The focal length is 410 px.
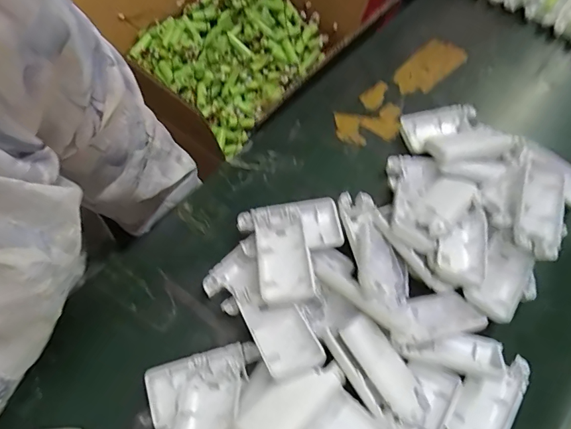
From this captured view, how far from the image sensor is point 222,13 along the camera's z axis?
2.441ft

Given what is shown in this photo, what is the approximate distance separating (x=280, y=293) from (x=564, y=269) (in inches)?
11.82

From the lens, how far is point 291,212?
1.290 feet

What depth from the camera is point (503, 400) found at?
34.1 centimetres

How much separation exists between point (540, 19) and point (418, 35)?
193mm

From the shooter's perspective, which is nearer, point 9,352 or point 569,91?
point 9,352

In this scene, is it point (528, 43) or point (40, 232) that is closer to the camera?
point (40, 232)

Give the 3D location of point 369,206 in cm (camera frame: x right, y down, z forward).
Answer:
(8.5, -0.6, 42.1)

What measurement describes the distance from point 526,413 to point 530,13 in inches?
21.77

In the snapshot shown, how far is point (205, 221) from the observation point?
1.390 feet

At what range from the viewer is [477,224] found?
0.399 meters

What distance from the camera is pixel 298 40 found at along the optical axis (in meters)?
0.732

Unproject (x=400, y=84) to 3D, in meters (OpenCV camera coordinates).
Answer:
(0.145, -0.162, 0.540)

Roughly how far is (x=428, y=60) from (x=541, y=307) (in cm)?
33.7

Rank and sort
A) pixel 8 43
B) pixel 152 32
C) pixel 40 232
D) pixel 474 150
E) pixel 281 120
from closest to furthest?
pixel 8 43 < pixel 40 232 < pixel 474 150 < pixel 281 120 < pixel 152 32

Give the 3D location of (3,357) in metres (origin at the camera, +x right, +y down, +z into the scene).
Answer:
(-0.169, 0.086, 0.240)

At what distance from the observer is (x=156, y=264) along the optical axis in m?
0.396

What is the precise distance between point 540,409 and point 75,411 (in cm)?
40.3

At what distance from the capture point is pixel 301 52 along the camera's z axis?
73.6cm

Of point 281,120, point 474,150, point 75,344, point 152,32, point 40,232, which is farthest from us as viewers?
point 152,32

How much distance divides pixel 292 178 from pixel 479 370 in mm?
260

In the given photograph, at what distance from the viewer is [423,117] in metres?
0.500
